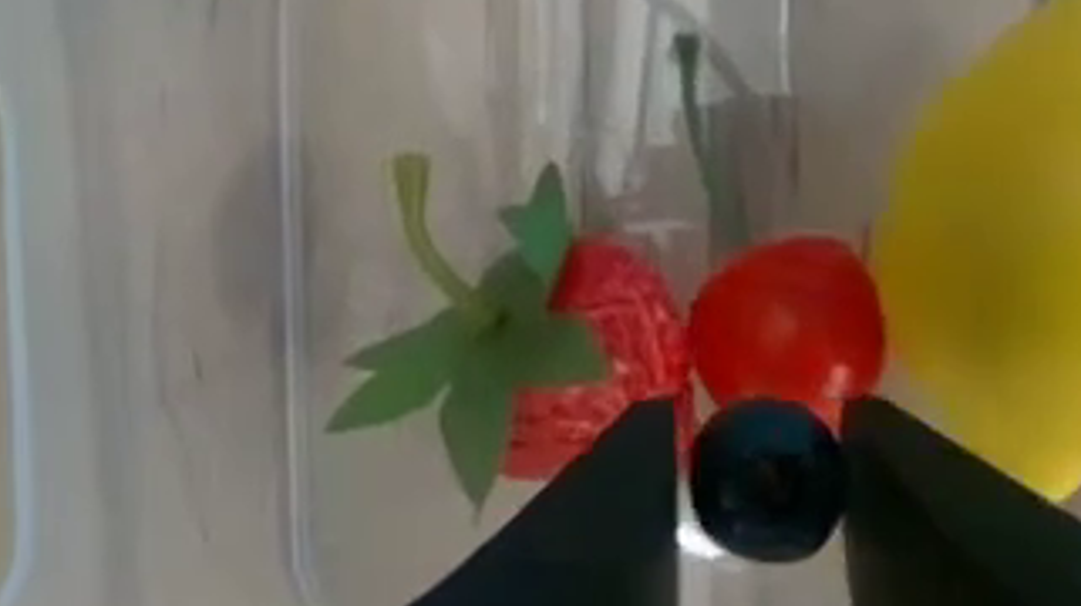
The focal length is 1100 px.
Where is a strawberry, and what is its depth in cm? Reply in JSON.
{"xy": [547, 351], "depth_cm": 14.1}
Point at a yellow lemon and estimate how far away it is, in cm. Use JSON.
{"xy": [1075, 237], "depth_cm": 12.0}
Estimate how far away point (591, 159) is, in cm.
15.3
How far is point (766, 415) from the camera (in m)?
0.098
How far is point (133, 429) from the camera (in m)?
0.160
